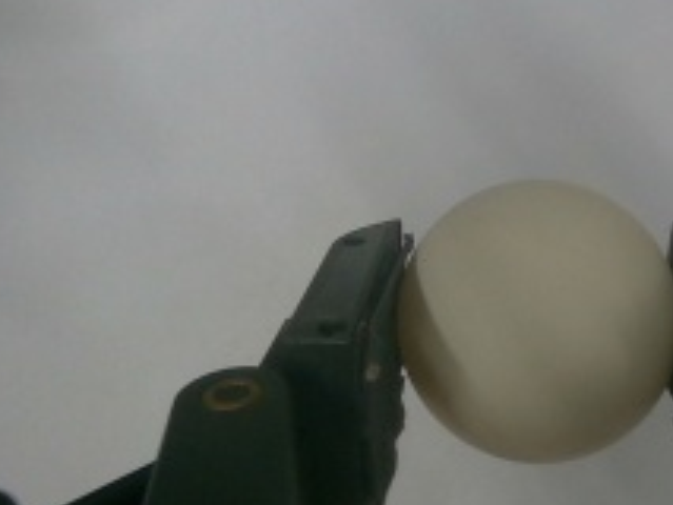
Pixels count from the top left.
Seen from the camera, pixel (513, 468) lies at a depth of 8 in.
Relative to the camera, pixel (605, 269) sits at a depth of 3 in.
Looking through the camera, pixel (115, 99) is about 10 in away.
